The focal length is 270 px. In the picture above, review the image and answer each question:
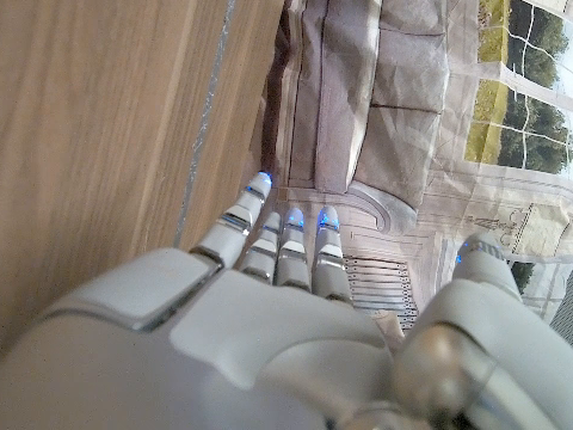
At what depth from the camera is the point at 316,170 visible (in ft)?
1.714

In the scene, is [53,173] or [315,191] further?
[315,191]

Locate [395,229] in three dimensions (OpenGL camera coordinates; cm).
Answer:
(24.6, -3.1, -56.9)

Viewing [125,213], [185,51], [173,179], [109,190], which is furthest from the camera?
[173,179]

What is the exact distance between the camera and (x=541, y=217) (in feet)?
1.647

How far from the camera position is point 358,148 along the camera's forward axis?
0.567 meters

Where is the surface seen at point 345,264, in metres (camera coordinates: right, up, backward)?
(0.118, -0.090, -0.511)

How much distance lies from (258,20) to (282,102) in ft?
0.465

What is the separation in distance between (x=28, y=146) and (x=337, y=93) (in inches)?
20.43

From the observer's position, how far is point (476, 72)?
1.633 feet

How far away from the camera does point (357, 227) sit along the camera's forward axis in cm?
52.4

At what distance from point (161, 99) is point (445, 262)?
1.969 feet

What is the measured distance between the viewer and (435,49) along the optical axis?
1.767 ft

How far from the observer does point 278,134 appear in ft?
1.798

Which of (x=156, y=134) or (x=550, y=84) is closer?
(x=156, y=134)

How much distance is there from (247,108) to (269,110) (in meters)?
0.089

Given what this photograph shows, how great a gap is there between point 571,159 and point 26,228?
0.840 meters

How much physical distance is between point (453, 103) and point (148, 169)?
54.8cm

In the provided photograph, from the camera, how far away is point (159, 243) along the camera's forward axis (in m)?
0.289

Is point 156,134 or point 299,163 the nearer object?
point 156,134

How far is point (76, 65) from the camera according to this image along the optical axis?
154mm

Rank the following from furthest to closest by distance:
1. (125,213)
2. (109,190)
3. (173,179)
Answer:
(173,179), (125,213), (109,190)

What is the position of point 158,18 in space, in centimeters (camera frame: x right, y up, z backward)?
(-8.7, 12.6, -20.4)
